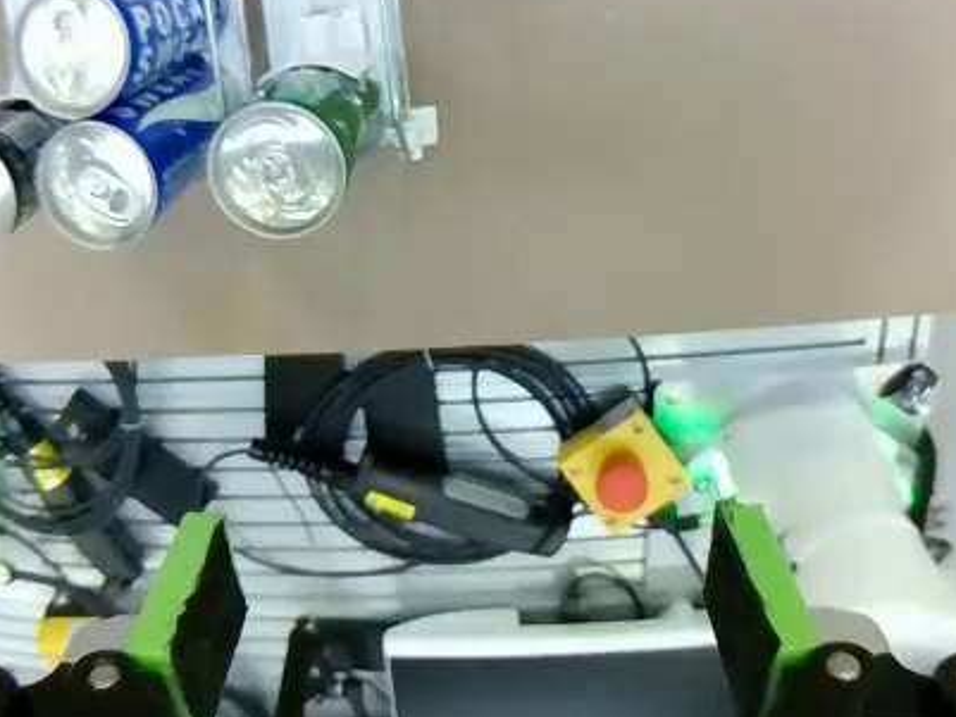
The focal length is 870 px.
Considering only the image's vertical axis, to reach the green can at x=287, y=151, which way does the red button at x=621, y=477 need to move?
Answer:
up
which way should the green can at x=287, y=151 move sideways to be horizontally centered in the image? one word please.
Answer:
right
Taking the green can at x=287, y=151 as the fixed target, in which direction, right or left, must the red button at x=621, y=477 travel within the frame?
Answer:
left
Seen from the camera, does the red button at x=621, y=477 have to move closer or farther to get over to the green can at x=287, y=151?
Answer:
closer
